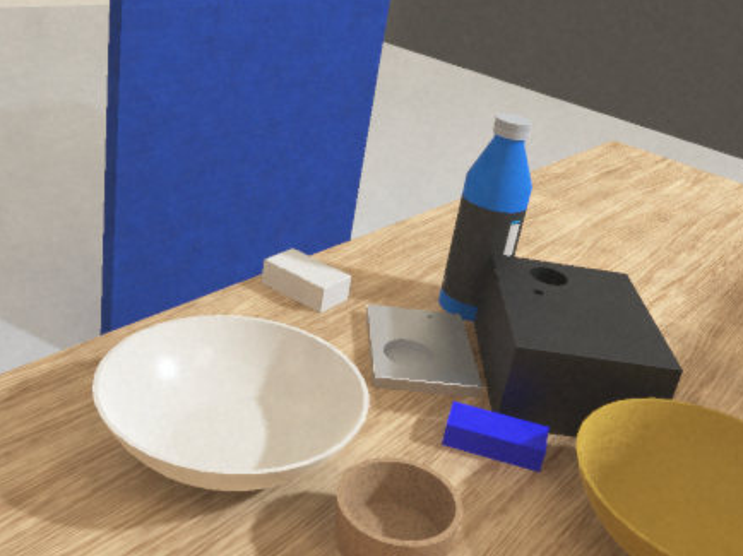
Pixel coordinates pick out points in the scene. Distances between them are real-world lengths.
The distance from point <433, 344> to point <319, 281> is 0.112 m.
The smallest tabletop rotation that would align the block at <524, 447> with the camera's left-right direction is 14 degrees.
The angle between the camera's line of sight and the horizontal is 27 degrees.
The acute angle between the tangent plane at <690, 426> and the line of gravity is 28 degrees.
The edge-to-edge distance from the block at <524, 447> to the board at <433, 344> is 0.033 m.
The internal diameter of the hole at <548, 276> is 0.032 m.
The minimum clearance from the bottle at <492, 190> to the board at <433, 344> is 0.011 m.
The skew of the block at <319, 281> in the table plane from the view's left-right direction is 35 degrees.
